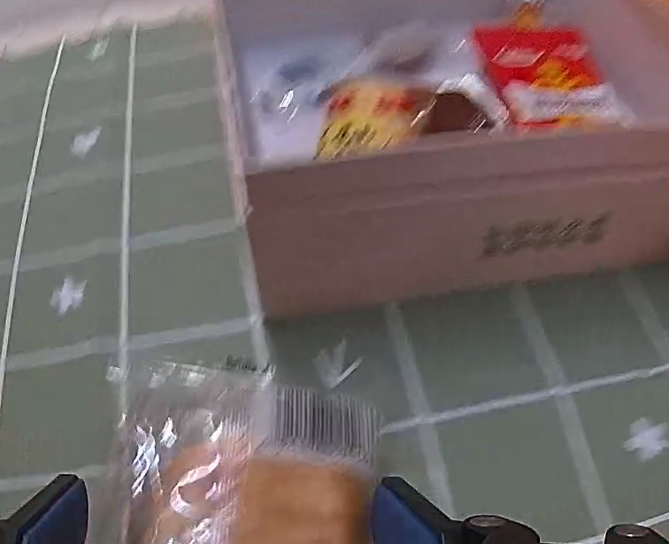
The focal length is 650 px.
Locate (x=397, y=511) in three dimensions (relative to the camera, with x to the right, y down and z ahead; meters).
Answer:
(0.012, 0.042, 0.113)

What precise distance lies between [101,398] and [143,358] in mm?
20

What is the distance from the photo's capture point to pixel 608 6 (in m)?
0.29

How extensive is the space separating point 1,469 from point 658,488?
210mm

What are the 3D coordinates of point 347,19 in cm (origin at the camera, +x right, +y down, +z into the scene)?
(1.1, -13.7, 34.2)

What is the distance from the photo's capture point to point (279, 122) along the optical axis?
0.30m

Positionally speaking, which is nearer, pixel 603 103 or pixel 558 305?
pixel 558 305

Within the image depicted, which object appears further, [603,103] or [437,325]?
[603,103]

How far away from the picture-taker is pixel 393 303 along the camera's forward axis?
0.23m

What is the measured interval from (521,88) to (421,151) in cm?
13.4

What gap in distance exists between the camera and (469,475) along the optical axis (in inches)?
7.31

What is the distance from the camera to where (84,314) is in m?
0.23

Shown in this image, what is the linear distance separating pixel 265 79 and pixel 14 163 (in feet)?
0.43

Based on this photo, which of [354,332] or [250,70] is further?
[250,70]

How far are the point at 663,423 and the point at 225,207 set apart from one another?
183 mm

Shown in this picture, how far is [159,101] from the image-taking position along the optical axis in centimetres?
32.1

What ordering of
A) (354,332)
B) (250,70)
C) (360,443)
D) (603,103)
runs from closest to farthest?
(360,443)
(354,332)
(603,103)
(250,70)

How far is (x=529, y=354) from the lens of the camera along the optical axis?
0.698 feet

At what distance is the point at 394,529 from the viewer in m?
0.11

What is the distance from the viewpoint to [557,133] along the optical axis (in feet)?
0.61

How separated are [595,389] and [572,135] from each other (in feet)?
0.26

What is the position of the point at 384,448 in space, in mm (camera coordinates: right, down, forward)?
(16, 52, 193)

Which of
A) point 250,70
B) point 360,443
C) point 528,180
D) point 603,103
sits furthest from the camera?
point 250,70
